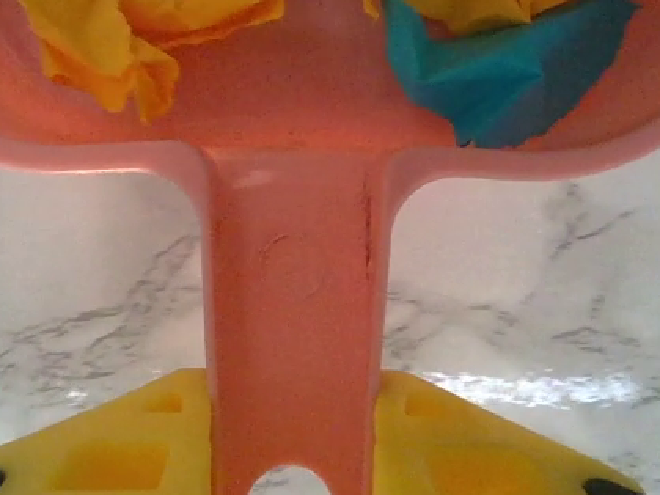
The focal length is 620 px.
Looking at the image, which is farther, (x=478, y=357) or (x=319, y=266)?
(x=478, y=357)

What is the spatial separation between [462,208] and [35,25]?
0.082 m

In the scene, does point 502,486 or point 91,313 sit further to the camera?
point 91,313

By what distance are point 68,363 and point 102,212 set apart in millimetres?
32

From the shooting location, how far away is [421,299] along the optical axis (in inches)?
4.96

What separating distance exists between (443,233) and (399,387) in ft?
0.141

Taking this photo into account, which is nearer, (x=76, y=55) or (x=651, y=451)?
(x=76, y=55)

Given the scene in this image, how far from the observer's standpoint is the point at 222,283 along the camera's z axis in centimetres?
8.7

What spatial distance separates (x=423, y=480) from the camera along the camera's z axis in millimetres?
68

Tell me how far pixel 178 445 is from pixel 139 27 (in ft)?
0.218

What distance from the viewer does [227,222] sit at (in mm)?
87

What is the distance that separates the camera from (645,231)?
0.418 feet

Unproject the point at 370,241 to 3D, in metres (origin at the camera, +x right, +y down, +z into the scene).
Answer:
(0.005, -0.001, 0.088)

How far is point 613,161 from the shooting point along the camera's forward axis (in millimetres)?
83

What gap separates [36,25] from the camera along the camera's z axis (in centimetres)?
8.8

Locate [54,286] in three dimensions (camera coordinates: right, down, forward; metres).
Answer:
(-0.054, 0.008, 0.118)

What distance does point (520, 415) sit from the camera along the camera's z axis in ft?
0.439
